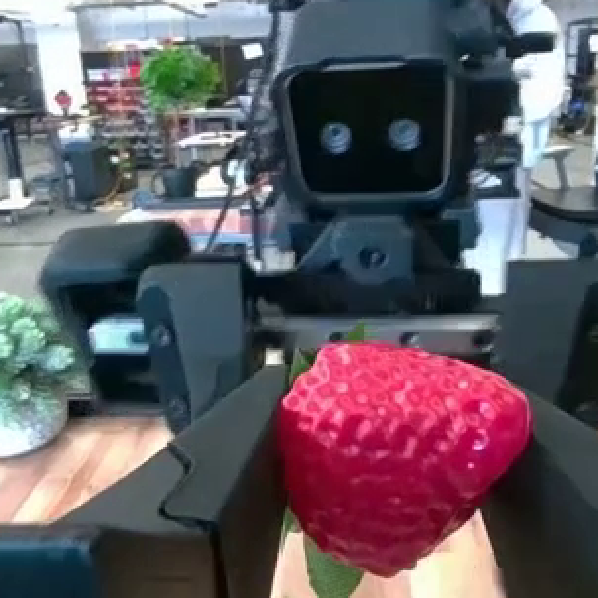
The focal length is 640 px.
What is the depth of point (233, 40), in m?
5.10
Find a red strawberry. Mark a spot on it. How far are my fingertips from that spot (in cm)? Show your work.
Where the fingertips would meet: pixel (379, 408), depth ≈ 11.0 cm
Red strawberry: pixel (402, 421), depth ≈ 8.1 cm
Forward = object depth - fingertip depth = 8.1 - 11.0 = -2.9 cm
Right of the fingertips ≈ 0.0 cm
Down from the fingertips ≈ -0.3 cm
Distance = sqrt(forward^2 + right^2 + down^2) = sqrt((-2.9)^2 + 0.0^2 + (-0.3)^2) = 2.9 cm
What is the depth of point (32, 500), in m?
0.53
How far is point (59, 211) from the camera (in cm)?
561.2
